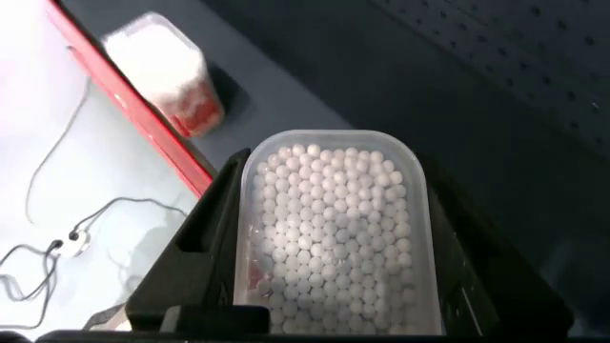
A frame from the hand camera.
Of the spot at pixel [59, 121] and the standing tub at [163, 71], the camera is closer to the standing tub at [163, 71].
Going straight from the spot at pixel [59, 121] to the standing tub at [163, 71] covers 144cm.
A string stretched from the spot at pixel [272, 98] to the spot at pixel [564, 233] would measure 31cm.
